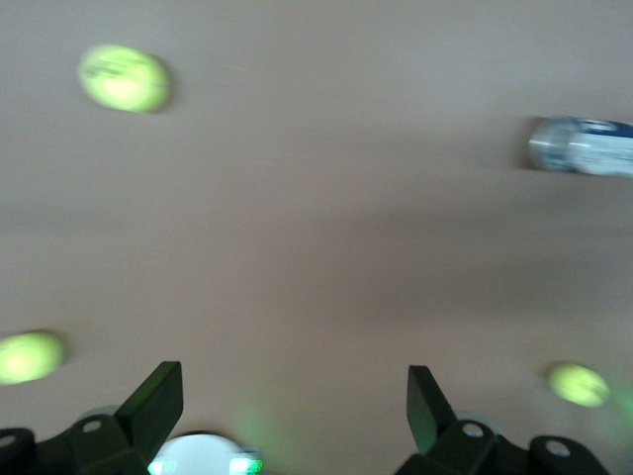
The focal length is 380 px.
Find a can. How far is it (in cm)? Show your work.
Location: (566, 143)
Edge pixels: (579, 172), (584, 119)
Size in the image = √((584 − 579)² + (172 − 119)²) = 53 px
Actual size ≈ 7.4 cm
Distance = focal length × actual size ÷ size in the image = 380 × 7.4 ÷ 53 = 53.1 cm
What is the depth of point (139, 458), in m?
0.087
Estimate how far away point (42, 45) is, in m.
0.431
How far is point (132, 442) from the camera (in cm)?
11.5
